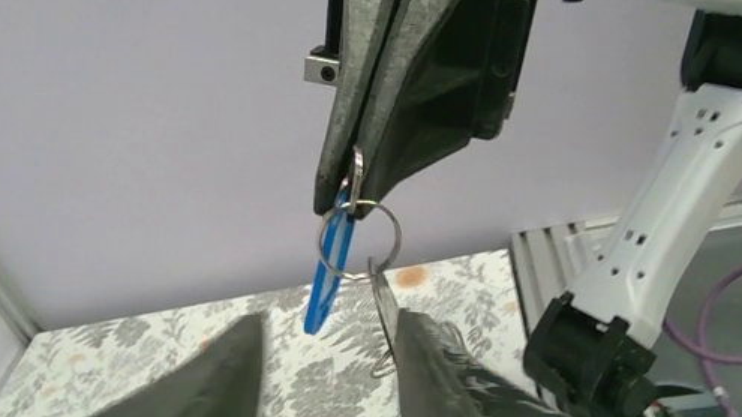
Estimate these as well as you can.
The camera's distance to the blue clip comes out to 0.183m.
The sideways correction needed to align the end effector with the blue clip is 0.002m to the right.
